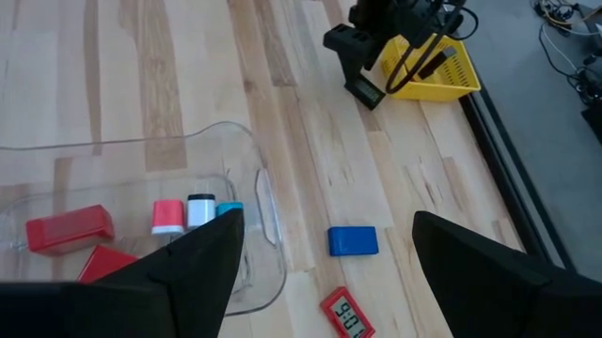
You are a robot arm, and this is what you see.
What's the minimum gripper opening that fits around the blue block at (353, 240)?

Approximately 4 centimetres.

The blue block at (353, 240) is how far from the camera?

38 centimetres from the camera.

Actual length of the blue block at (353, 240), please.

I'd put the blue block at (353, 240) at 6 centimetres.

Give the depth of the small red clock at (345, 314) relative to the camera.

35 centimetres or so.

